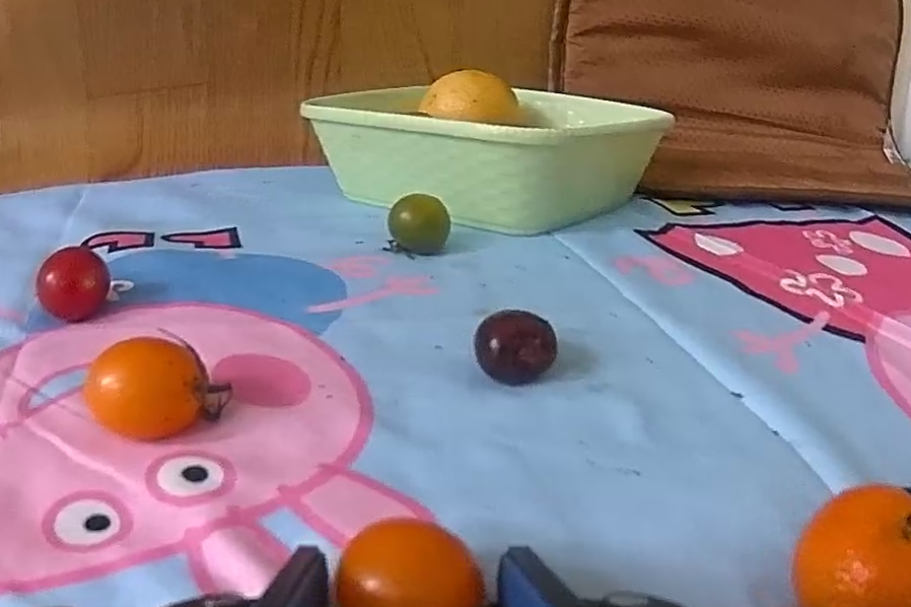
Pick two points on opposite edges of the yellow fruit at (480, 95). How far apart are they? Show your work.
Real span ≈ 5.7 cm
Opposite edges: (426, 90), (518, 100)
Apparent span = sqrt((518 - 426)^2 + (100 - 90)^2) = 93 px
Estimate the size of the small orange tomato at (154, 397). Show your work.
Real span ≈ 3.0 cm
Opposite edges: (126, 340), (174, 435)
Apparent span = sqrt((174 - 126)^2 + (435 - 340)^2) = 106 px
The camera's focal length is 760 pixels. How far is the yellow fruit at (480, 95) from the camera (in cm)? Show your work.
Distance = focal length * real span / apparent span = 760 * 5.7 / 93 = 46.6 cm
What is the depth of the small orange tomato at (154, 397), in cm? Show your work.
Distance = focal length * real span / apparent span = 760 * 3.0 / 106 = 21.5 cm
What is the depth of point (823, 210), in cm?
43.6
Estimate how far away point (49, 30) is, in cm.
42.2
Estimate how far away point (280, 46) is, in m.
0.479
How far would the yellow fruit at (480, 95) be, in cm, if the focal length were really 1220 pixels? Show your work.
Distance = focal length * real span / apparent span = 1220 * 5.7 / 93 = 74.8 cm
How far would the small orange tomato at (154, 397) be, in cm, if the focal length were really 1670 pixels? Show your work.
Distance = focal length * real span / apparent span = 1670 * 3.0 / 106 = 47.3 cm
